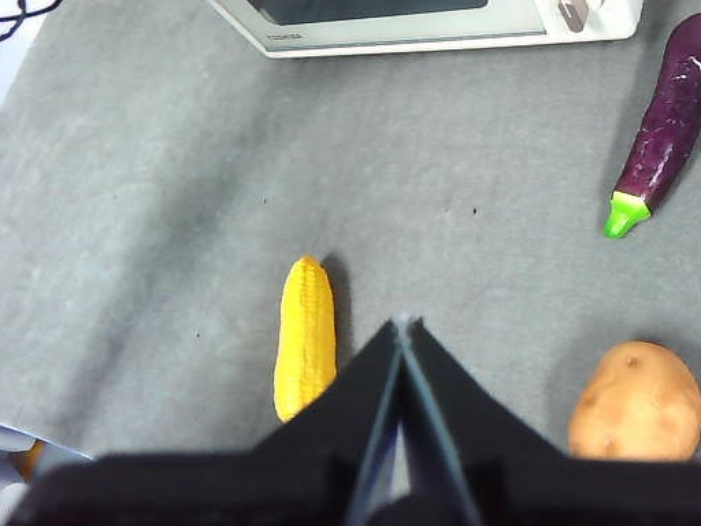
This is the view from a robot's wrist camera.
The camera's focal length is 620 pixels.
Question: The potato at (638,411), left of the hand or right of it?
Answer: Right.

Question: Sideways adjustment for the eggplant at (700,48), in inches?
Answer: Right by 8 inches.

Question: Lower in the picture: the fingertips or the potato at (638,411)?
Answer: The potato at (638,411).

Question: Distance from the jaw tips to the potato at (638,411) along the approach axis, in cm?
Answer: 15 centimetres.

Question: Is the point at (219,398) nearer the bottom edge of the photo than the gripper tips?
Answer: Yes.

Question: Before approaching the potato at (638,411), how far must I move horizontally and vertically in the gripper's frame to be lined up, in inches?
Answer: Right by 5 inches and down by 6 inches.

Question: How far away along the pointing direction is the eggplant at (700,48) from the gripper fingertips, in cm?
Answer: 31 centimetres.

